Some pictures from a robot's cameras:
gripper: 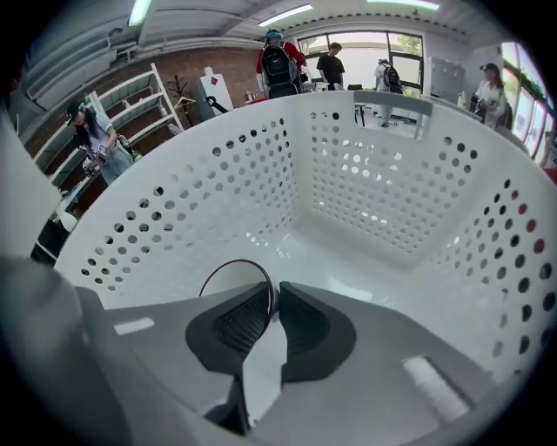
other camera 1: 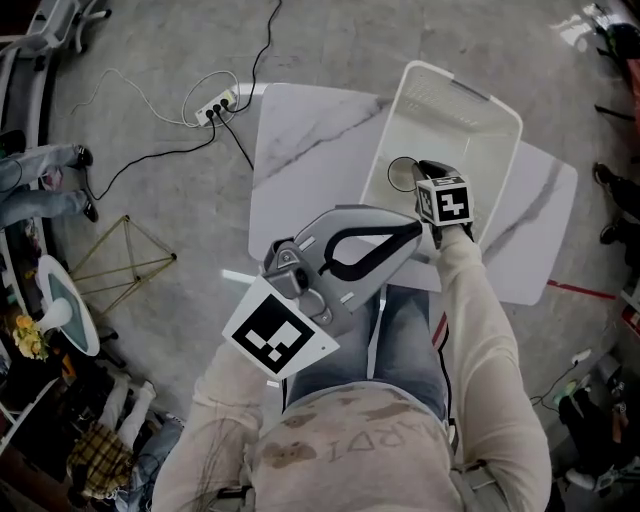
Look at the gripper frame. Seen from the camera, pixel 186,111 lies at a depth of 183 cm.
